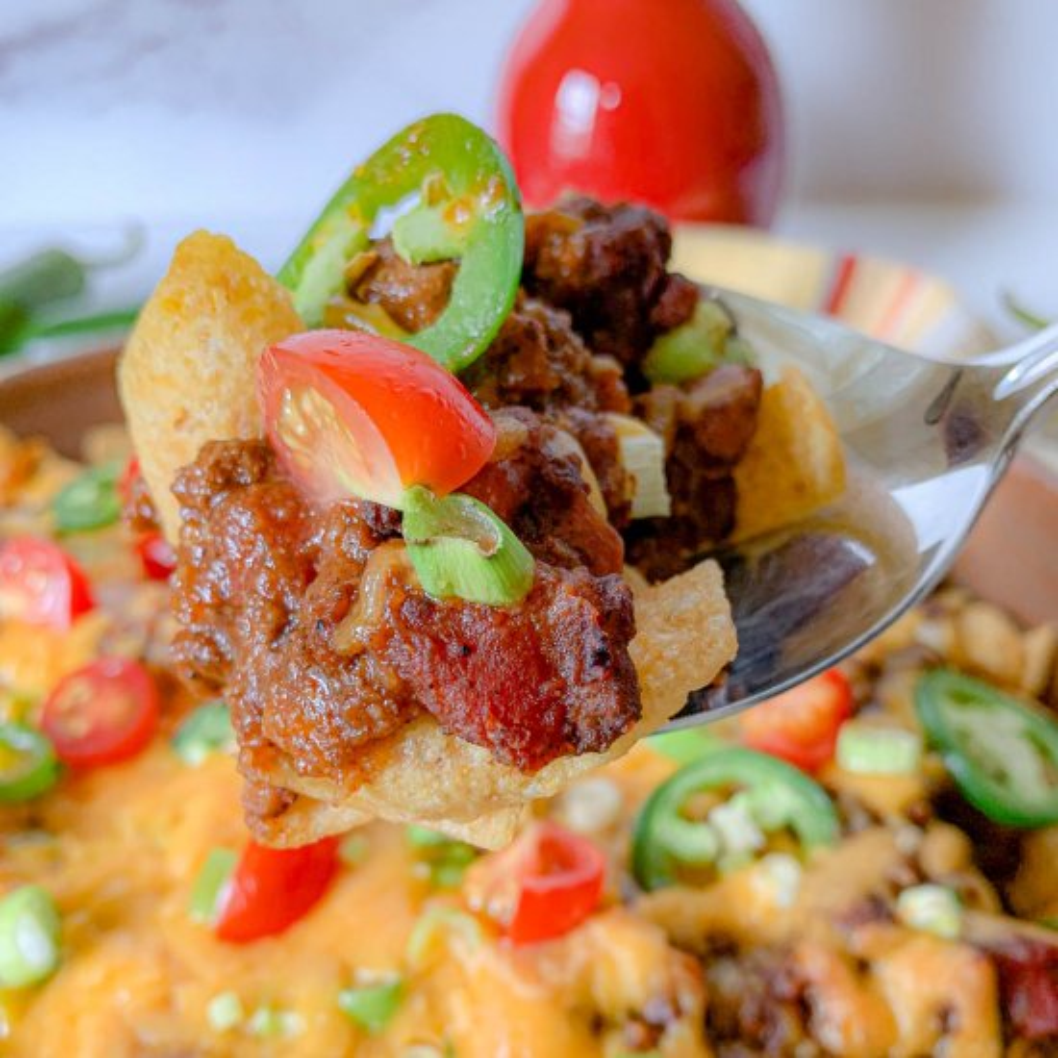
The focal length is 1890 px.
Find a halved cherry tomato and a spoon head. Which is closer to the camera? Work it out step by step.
Halved cherry tomato: pixel (370, 418), depth: about 14.5 cm
Spoon head: pixel (874, 514), depth: about 20.7 cm
Compare the depths: 14.5 < 20.7
Answer: halved cherry tomato
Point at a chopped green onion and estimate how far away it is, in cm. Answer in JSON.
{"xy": [464, 549], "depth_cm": 14.6}
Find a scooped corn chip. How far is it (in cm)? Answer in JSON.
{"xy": [495, 785], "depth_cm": 15.7}
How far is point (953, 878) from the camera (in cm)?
21.7
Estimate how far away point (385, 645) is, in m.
0.15
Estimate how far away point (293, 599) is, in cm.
16.2
